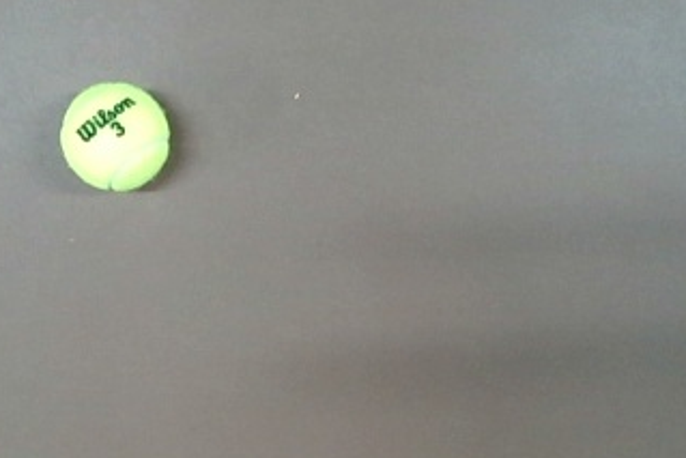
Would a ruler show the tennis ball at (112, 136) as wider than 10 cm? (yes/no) No
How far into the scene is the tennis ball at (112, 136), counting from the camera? Estimated at 507 mm.
